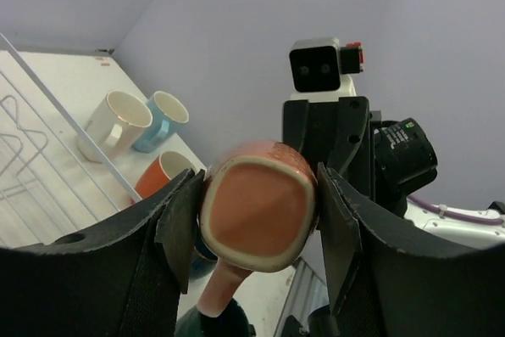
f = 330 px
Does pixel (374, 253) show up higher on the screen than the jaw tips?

No.

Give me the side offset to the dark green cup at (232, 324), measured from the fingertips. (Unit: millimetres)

Estimate: 53 millimetres to the left.

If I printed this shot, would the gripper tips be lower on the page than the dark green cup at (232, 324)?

No.

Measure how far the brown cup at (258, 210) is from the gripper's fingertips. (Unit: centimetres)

The fingertips are 2.0 centimetres from the brown cup at (258, 210).

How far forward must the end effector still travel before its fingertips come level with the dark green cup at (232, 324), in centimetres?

About 2.9 centimetres, forward only.

